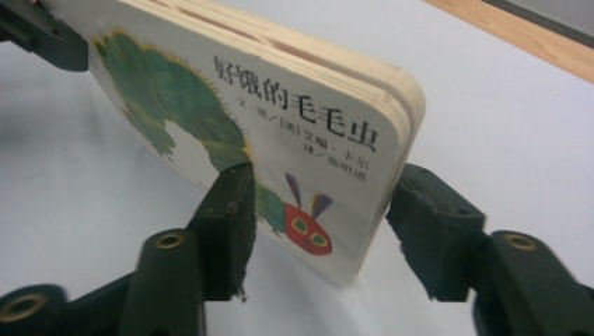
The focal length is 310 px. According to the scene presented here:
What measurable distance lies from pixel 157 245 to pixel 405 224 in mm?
64

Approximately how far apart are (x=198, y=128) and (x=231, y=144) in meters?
0.02

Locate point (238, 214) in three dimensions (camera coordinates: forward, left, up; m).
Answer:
(0.078, 0.015, -0.012)

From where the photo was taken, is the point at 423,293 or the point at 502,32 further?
the point at 502,32

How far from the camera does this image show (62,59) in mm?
145

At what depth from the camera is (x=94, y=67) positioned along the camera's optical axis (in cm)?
17.1

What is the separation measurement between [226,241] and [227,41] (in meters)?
0.05

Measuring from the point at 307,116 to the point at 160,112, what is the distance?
0.358 ft

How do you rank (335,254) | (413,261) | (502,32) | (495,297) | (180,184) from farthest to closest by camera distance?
(502,32), (180,184), (335,254), (413,261), (495,297)

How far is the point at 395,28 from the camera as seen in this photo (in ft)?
1.04

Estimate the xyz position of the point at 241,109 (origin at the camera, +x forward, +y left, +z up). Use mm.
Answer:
(87, 16, 16)

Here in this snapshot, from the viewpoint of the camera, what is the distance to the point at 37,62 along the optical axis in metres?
0.31

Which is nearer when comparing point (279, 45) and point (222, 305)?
point (279, 45)

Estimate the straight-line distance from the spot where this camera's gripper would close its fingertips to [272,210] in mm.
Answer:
42

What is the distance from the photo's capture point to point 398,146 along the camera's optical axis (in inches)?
2.46

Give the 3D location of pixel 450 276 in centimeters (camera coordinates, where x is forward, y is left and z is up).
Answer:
(7.3, -3.7, -2.6)

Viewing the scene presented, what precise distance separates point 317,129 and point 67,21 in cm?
15.6

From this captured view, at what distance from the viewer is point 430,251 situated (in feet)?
0.25

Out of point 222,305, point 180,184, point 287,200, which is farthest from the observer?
point 180,184

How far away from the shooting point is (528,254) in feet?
0.20

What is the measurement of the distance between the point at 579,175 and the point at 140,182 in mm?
294

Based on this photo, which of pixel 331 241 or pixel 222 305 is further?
pixel 222 305

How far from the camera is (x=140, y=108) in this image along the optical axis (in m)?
0.17

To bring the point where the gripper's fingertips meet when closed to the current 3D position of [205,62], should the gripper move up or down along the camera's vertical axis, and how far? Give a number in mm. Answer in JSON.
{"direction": "up", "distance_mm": 35}

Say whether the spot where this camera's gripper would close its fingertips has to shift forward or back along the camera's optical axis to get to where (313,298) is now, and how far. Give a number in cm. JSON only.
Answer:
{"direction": "forward", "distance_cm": 4.7}

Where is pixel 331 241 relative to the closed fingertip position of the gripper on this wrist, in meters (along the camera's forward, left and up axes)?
(0.017, -0.006, -0.025)

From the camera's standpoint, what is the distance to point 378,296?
0.520 ft
